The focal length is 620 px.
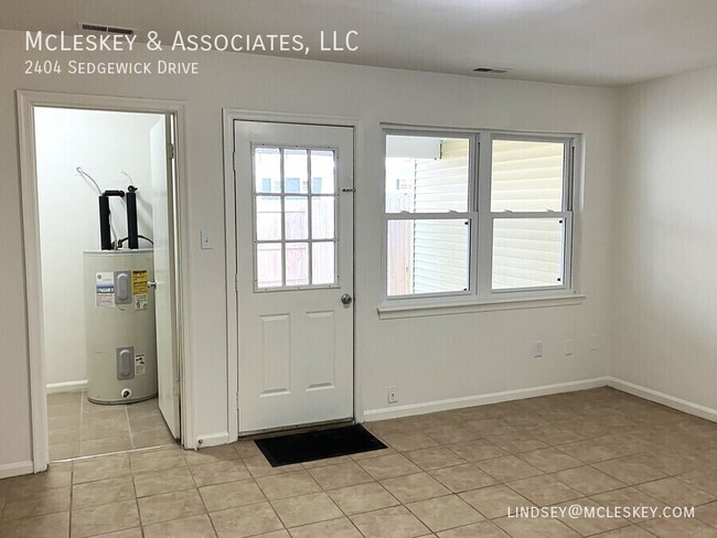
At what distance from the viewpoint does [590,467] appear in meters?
3.48

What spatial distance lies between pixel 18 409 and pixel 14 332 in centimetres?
43

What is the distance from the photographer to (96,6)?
280 centimetres

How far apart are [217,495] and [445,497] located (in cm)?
115

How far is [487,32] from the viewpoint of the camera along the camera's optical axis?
3285mm

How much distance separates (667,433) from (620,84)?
259 cm

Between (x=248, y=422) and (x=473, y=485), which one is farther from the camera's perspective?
(x=248, y=422)

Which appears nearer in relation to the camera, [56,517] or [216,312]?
[56,517]

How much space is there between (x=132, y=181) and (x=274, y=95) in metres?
1.84

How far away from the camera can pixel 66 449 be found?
3787 mm

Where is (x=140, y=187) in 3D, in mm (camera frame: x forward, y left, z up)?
(5051, 1777, 661)

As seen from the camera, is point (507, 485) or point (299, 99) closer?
point (507, 485)

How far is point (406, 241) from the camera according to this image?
4367mm

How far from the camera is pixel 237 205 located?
148 inches

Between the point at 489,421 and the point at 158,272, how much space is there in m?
2.48

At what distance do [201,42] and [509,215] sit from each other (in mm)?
2509

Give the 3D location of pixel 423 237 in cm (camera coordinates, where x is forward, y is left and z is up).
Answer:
(443, -46, 22)

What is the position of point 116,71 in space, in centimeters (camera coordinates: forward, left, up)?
(340, 133, 109)

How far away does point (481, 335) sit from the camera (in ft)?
15.0

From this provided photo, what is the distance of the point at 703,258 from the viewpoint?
4340mm

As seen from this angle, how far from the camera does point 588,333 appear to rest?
500cm
